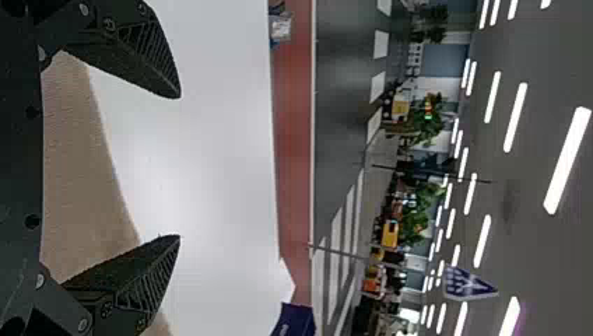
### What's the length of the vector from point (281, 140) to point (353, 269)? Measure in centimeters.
533.3 cm.

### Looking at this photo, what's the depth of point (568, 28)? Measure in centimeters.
402.2 cm.

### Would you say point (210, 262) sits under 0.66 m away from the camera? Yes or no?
Yes.

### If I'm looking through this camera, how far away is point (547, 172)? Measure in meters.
4.004 m.

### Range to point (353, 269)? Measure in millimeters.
7336 mm.

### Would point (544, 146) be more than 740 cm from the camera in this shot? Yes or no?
No.

